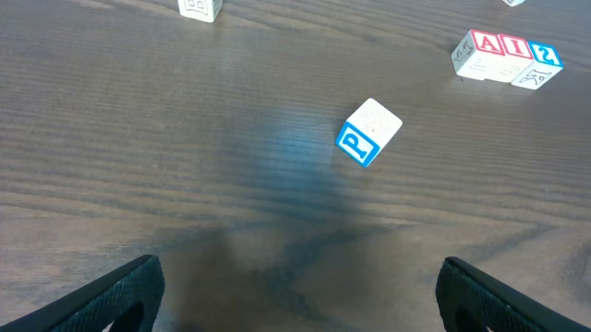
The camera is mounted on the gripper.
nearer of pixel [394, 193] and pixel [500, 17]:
Pixel [394, 193]
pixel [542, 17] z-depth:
37.1 cm
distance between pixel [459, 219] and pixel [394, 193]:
5.0 cm
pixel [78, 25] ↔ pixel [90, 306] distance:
25.7 cm
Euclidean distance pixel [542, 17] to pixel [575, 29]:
4.3 cm
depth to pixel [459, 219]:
21.4 cm
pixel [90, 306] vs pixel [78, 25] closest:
Pixel [90, 306]
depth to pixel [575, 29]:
37.1 cm
